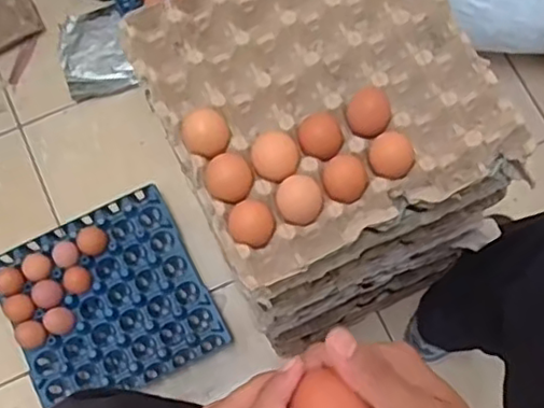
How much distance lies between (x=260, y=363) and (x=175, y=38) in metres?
0.551

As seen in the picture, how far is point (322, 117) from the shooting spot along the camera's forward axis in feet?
2.115

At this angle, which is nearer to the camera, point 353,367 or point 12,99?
point 353,367

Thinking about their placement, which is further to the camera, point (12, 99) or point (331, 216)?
point (12, 99)

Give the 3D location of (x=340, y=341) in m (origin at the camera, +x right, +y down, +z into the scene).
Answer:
(0.033, 0.067, 0.318)

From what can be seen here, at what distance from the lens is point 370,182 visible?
62.6 cm

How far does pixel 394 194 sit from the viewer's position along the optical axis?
63.6cm

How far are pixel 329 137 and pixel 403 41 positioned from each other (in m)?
0.135

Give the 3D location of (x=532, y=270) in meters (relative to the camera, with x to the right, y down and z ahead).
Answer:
(0.231, 0.059, 0.583)

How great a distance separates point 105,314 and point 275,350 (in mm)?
266

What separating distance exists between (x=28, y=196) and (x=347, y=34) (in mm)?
704

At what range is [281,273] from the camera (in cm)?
62.1

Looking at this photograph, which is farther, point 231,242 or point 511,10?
point 511,10

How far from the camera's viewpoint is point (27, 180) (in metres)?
1.187

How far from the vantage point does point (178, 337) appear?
3.361ft

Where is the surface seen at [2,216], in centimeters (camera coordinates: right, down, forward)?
(-44.8, 2.6, 116.2)

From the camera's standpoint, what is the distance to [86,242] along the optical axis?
3.506 feet

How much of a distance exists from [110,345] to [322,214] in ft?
1.766

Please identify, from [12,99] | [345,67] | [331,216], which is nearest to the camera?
[331,216]

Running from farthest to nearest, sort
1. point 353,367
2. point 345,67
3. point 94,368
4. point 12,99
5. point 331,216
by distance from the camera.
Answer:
point 12,99 → point 94,368 → point 345,67 → point 331,216 → point 353,367

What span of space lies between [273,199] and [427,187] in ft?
0.469

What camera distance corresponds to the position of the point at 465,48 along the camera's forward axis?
0.660 meters

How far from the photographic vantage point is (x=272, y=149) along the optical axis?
633 millimetres
